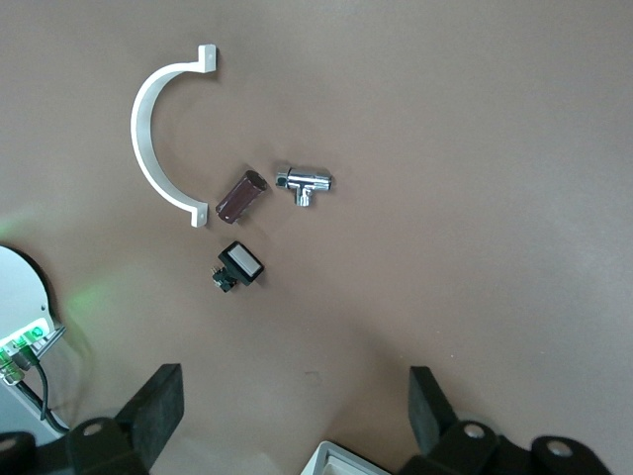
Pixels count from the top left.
(1) Locate the chrome tee fitting with one point. Don't guess: give NOT_FOUND if it isn't shown.
Solution: 304,183
(2) What's the distance between the brown block at pixel 242,196 and the surface at 524,156? (in inches) Use a full sentence. Don't guess: give NOT_FOUND if it isn't shown.
Solution: The real-world distance between the brown block at pixel 242,196 and the surface at 524,156 is approximately 11.4 inches.
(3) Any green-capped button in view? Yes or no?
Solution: No.
(4) How far into the scene is the white curved clamp, counting from the camera? (in inches) Use a full sentence. Don't guess: give NOT_FOUND if it isn't shown.
Solution: Along the camera's viewing axis, the white curved clamp is 17.7 inches out.
